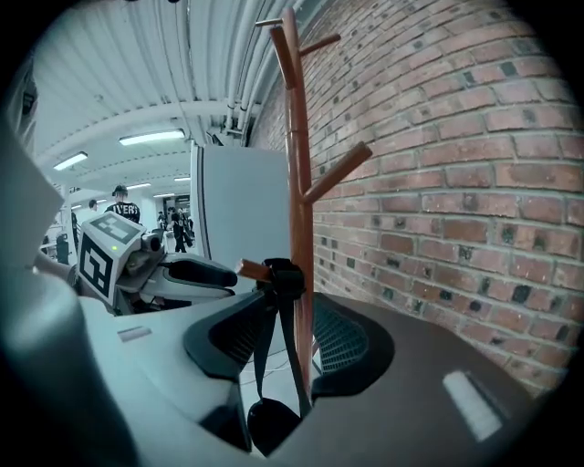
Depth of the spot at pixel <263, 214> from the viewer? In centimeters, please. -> 74.4 cm.
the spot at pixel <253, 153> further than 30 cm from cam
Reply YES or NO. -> YES.
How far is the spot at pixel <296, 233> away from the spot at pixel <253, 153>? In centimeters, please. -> 69.4 cm.
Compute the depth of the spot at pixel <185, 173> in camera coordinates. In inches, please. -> 162.0 in.
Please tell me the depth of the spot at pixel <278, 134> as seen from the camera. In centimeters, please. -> 104.9 cm.
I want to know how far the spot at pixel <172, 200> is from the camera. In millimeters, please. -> 4381 mm.
